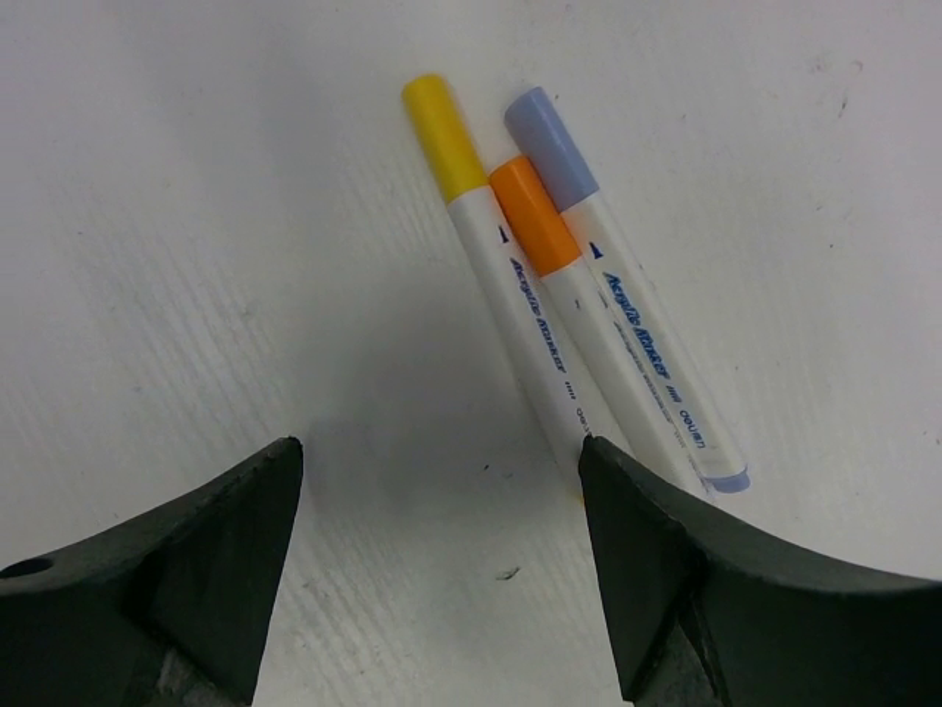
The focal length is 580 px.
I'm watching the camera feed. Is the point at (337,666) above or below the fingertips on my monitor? The point at (337,666) appears below the fingertips in the 2D image.
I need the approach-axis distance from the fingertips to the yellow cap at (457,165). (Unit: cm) Still 5.3cm.
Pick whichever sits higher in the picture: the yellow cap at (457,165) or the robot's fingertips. In the picture, the yellow cap at (457,165) appears higher than the robot's fingertips.
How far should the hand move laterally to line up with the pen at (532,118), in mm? My estimate is 22mm right.
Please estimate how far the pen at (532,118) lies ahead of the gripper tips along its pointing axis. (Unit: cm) Still 6.4cm.
